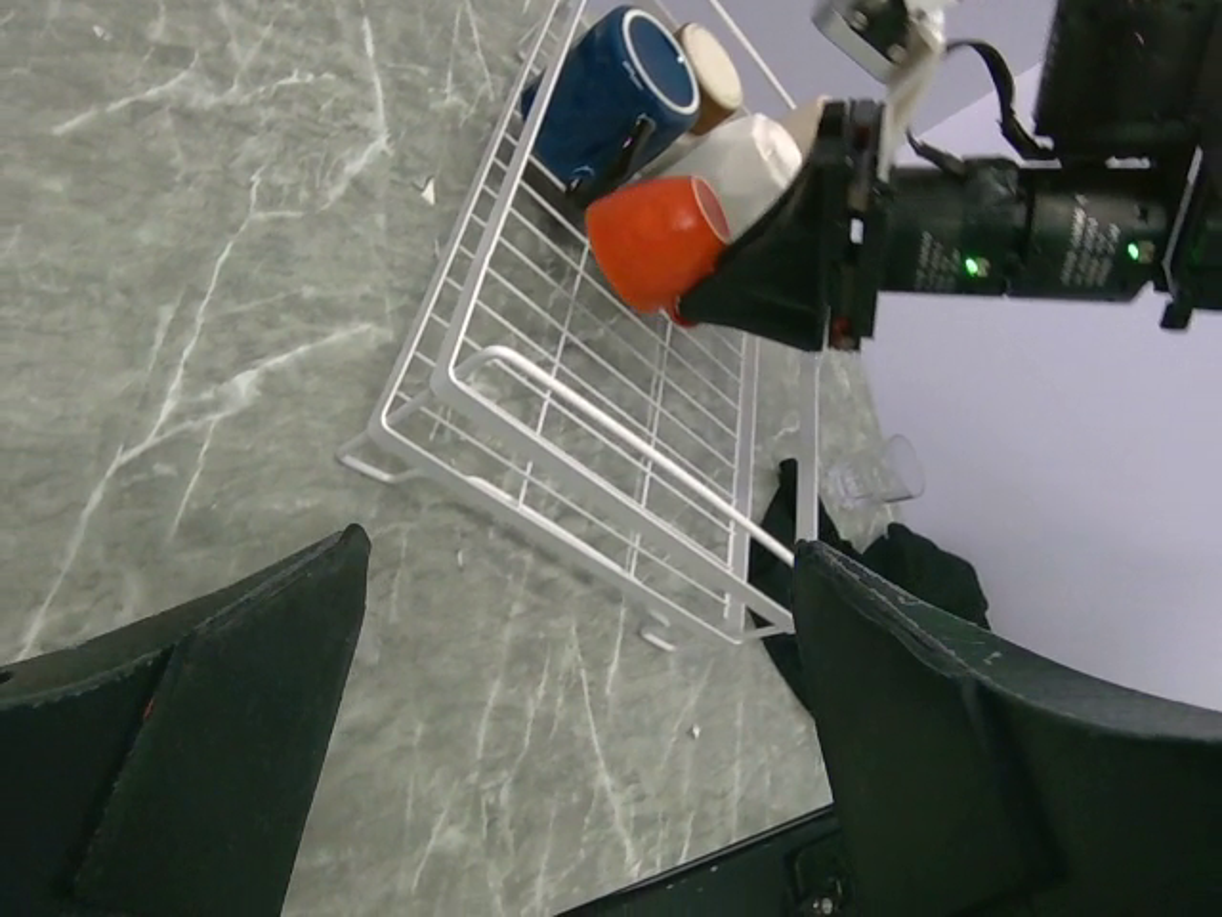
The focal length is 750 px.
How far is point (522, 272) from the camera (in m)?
0.509
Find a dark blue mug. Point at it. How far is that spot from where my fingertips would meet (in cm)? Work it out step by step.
Where the fingertips would meet: pixel (578, 552), depth: about 14.9 cm
Dark blue mug: pixel (625, 100), depth: about 44.2 cm
Forward = object depth - fingertip depth = 44.2 - 14.9 = 29.3 cm
Right of the fingertips: about 1.6 cm
Down from the fingertips: about -23.4 cm
Straight-line distance = sqrt(forward^2 + right^2 + down^2) = sqrt(29.3^2 + 1.6^2 + (-23.4)^2) = 37.5 cm
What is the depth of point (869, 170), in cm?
29.9
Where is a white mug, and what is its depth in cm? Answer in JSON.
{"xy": [749, 157], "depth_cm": 46.5}
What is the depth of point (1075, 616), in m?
0.737
